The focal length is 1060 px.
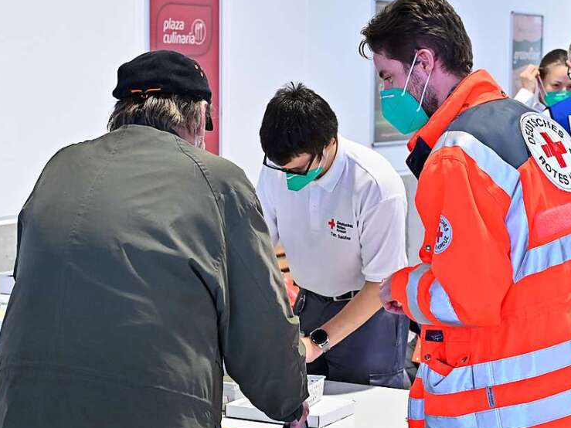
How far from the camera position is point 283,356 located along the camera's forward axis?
6.68 feet

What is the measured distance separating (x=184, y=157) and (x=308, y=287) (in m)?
1.51

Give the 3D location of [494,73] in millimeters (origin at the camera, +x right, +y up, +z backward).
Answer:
(1725, 1156, -8683)

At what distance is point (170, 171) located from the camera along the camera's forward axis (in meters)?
1.92

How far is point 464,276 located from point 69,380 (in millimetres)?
777

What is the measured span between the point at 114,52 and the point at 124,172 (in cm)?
347

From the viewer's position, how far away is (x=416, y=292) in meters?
2.19

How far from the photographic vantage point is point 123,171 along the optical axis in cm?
192

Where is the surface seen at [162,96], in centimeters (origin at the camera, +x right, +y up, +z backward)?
(-24, 23, -206)

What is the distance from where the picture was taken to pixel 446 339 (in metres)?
2.20

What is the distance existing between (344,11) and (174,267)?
530 cm

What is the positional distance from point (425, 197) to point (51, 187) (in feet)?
2.43

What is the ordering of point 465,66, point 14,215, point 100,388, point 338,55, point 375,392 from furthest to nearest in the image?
point 338,55, point 14,215, point 375,392, point 465,66, point 100,388

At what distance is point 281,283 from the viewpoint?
6.72ft

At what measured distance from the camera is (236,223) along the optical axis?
1941 mm

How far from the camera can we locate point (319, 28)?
264 inches

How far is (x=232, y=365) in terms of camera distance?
79.3 inches

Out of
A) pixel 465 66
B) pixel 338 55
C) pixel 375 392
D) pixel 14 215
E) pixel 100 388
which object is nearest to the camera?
pixel 100 388

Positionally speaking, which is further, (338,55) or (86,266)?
(338,55)

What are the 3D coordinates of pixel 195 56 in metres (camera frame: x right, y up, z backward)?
(-0.48, 0.85, -5.74)

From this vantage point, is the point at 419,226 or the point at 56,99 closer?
the point at 56,99

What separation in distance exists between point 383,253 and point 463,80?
1020 millimetres
